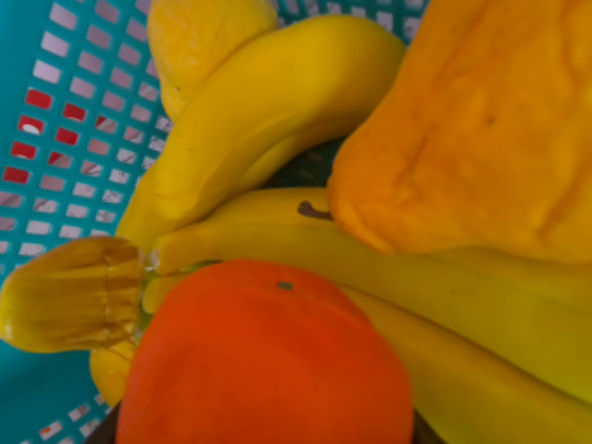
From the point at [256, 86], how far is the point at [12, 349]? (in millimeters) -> 172
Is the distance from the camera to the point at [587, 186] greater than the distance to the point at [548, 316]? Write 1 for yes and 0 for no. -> 0
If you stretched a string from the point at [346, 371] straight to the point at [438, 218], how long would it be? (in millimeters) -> 33
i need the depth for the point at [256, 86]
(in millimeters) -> 102
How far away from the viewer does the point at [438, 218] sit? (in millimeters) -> 66
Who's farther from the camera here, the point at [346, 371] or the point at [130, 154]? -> point at [130, 154]
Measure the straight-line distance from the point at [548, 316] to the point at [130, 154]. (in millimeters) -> 174
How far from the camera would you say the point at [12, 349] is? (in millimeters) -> 153
